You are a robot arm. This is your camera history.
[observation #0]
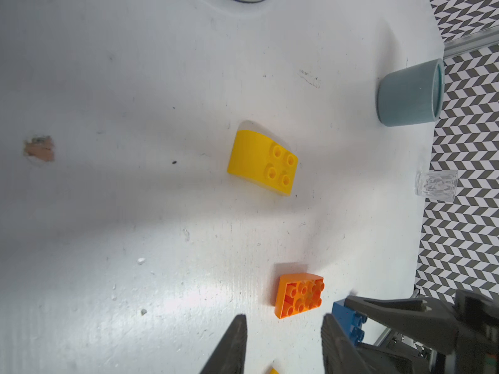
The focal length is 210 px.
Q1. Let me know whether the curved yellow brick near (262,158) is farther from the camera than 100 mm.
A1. yep

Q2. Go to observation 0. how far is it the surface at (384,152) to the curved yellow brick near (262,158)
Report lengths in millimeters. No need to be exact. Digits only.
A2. 310

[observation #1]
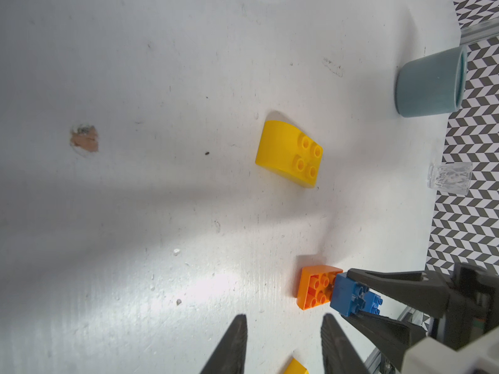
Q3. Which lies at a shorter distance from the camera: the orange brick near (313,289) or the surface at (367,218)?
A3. orange brick near (313,289)

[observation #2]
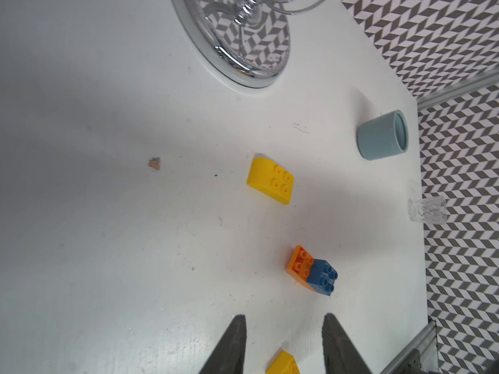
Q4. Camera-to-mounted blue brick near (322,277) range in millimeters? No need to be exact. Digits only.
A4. 256

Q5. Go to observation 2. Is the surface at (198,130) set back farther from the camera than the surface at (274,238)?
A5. nope

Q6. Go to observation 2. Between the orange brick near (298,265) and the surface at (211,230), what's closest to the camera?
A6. surface at (211,230)

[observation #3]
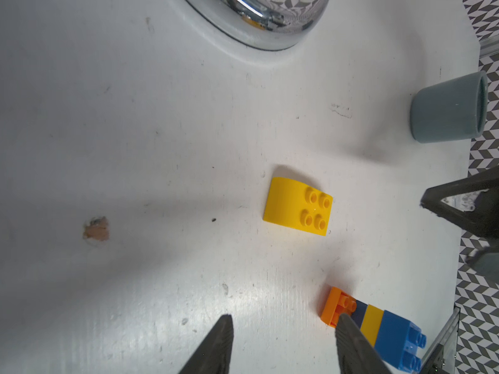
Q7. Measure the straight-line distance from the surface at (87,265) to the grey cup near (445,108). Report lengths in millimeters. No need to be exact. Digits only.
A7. 392

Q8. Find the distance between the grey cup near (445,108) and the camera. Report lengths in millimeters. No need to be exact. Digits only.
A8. 258

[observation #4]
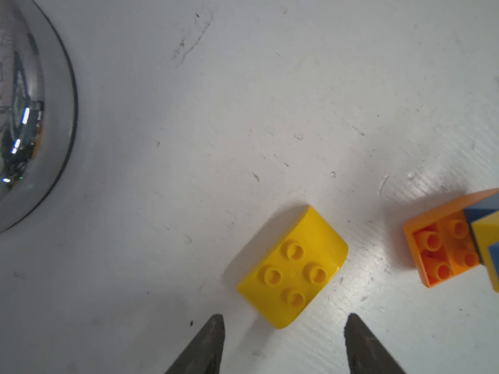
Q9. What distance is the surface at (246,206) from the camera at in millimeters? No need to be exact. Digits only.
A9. 125

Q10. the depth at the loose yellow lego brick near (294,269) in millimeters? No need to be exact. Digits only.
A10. 102

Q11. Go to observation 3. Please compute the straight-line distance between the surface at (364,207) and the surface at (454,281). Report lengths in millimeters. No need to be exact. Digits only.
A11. 573

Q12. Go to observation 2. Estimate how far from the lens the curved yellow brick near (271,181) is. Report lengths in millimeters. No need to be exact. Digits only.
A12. 250

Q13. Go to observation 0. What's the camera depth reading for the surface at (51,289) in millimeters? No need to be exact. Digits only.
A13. 110

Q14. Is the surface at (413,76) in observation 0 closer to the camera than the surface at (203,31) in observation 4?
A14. nope

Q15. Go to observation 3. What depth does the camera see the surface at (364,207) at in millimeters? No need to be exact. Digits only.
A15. 238

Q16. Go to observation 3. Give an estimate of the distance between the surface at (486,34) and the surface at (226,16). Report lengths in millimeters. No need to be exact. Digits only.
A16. 783

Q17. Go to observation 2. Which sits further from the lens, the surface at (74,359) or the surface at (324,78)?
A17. surface at (324,78)

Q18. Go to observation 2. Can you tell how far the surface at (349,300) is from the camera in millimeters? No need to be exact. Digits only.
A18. 346

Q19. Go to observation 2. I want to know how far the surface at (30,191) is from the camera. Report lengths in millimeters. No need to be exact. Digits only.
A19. 153

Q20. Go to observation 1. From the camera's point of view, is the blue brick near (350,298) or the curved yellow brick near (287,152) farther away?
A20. blue brick

